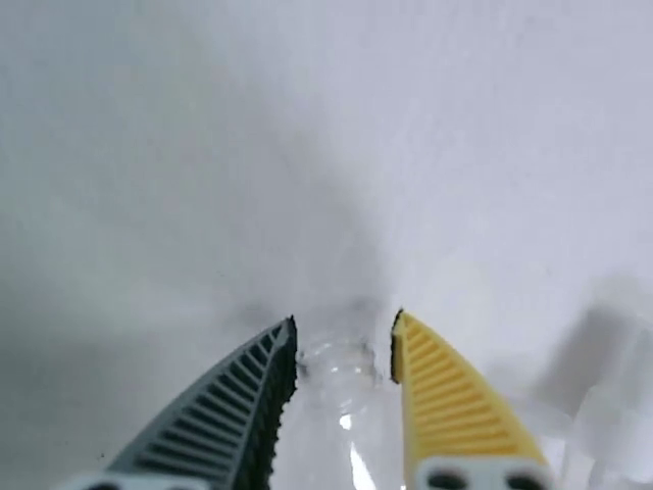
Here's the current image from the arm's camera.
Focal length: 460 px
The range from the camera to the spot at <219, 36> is 12 cm.
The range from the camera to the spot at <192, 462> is 8 cm.
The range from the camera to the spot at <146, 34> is 12 cm.
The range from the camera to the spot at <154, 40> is 12 cm.
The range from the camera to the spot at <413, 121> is 13 cm.
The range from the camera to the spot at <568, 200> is 13 cm.
